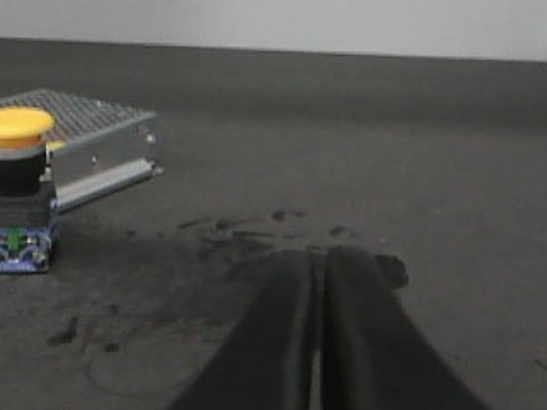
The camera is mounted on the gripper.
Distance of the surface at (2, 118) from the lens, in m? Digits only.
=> 0.419
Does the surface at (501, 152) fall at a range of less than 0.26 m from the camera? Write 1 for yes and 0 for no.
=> 0
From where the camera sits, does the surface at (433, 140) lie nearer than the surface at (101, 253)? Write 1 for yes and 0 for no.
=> 0
